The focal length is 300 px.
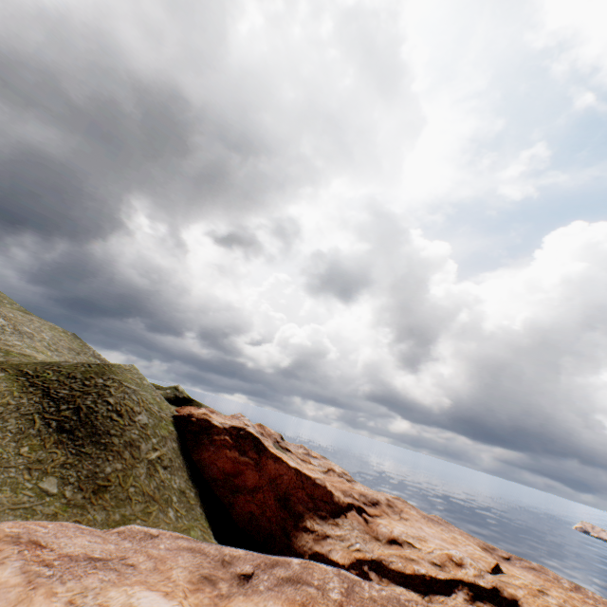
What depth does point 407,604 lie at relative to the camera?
843 inches

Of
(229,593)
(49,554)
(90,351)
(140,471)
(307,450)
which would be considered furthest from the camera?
(90,351)

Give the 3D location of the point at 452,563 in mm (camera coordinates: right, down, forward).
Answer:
(16611, 28951, 33750)

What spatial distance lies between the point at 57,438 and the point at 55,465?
277cm

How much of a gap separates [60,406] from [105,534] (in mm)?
14233

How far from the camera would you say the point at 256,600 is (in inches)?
747

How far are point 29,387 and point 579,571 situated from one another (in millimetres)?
126982

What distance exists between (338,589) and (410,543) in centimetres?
2222

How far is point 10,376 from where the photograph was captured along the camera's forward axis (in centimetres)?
3056

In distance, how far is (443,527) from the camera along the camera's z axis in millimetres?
47688

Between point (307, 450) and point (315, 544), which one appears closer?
point (315, 544)

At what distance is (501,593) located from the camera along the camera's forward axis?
3061cm

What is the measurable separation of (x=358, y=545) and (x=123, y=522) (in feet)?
79.9

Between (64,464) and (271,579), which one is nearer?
(271,579)

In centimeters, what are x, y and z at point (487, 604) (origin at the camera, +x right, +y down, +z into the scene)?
(1783, 2925, 2948)

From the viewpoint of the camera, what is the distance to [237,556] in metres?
22.1

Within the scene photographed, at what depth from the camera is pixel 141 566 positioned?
1783 cm

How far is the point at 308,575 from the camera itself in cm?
2184

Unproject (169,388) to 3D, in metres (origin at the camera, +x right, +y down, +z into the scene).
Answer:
(-26.03, 16.47, 58.88)

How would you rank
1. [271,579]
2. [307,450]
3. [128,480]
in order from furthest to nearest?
[307,450], [128,480], [271,579]

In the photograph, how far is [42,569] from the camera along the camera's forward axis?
15.1 m

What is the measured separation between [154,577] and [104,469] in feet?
38.3

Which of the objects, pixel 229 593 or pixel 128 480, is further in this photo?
pixel 128 480
